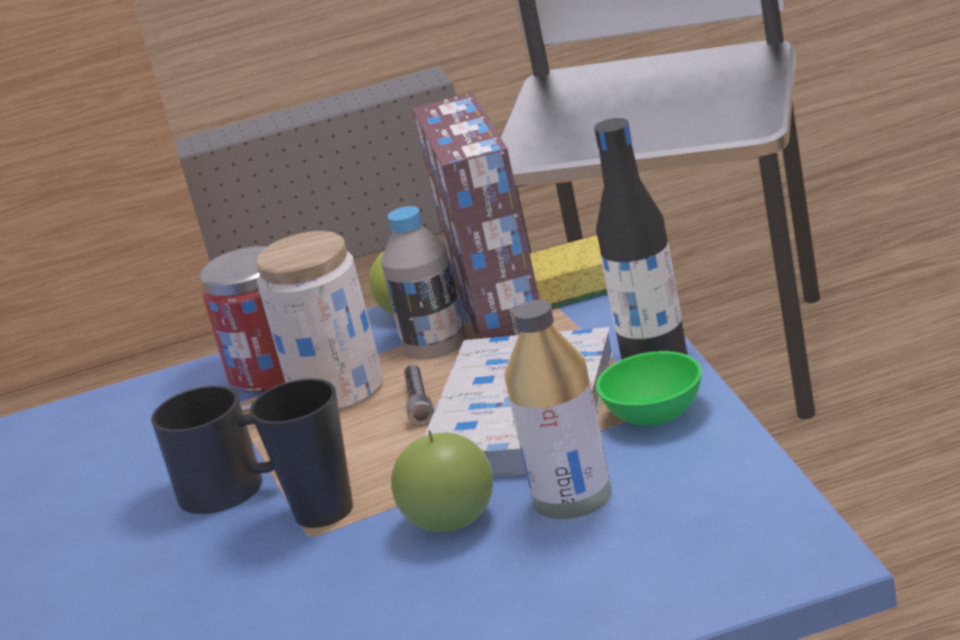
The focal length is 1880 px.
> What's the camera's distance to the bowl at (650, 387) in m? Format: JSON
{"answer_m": 1.64}
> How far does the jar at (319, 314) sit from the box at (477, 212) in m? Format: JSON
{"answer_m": 0.17}
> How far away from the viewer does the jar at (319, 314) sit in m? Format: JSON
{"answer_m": 1.69}
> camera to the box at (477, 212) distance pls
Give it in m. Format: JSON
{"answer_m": 1.71}
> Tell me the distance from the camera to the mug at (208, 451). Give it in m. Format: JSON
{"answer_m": 1.59}
